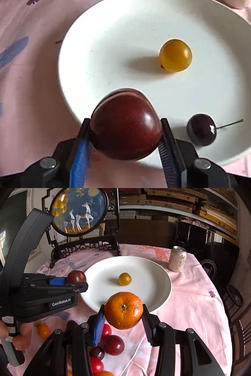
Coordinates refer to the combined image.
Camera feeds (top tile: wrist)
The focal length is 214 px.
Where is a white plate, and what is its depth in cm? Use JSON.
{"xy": [110, 30], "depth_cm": 27.8}
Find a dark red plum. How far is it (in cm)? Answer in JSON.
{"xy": [126, 125], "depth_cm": 9.5}
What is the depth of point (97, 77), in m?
0.236
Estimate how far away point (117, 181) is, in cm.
17.1
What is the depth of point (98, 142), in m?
0.100
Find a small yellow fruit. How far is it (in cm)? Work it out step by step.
Location: (175, 55)
Edge pixels: (159, 63), (189, 48)
Size in pixels = sqrt((189 - 159)^2 + (63 - 48)^2) = 34 px
Real size ≈ 3.7 cm
Distance from the camera = focal length * real size / size in pixels = 214 * 3.7 / 34 = 23.3 cm
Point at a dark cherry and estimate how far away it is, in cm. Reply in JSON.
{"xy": [201, 129], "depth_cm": 17.2}
